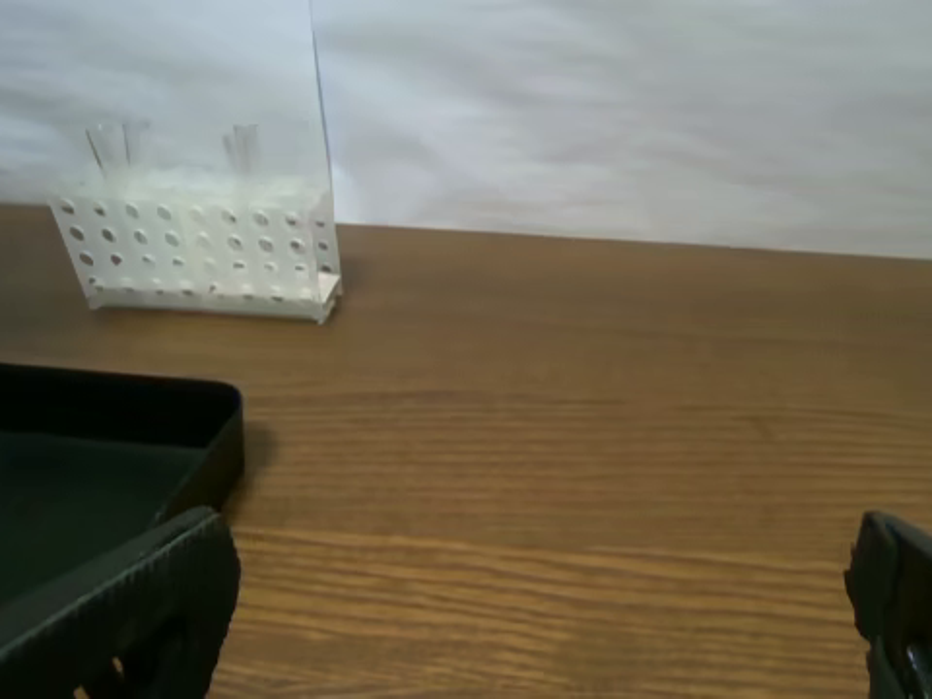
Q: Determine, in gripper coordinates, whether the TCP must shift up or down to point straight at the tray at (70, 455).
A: down
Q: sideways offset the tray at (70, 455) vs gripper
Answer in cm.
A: 25.4 to the left
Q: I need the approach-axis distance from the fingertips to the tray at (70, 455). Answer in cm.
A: 19.3
